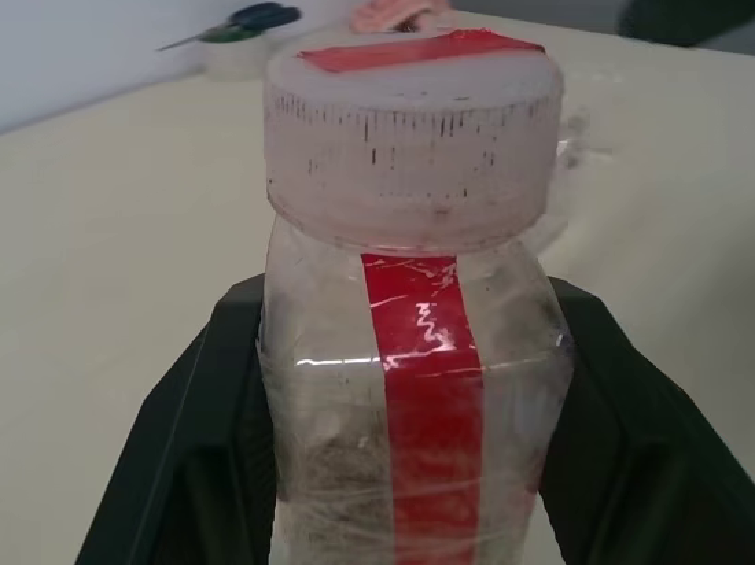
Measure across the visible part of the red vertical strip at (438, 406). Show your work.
Physical size ≈ 1.1 cm
Edge pixels: (387, 412), (481, 402)
Size in pixels = √((481 - 387)² + (412 - 402)²) = 95 px
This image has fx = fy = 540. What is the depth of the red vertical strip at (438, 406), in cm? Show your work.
Depth = focal length × physical size / size in pixels = 540 × 1.1 / 95 = 6.3 cm
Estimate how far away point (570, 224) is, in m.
0.34
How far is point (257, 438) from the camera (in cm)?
6.4
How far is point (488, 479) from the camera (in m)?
0.07
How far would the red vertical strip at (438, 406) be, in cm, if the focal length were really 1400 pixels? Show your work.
Depth = focal length × physical size / size in pixels = 1400 × 1.1 / 95 = 16.2 cm
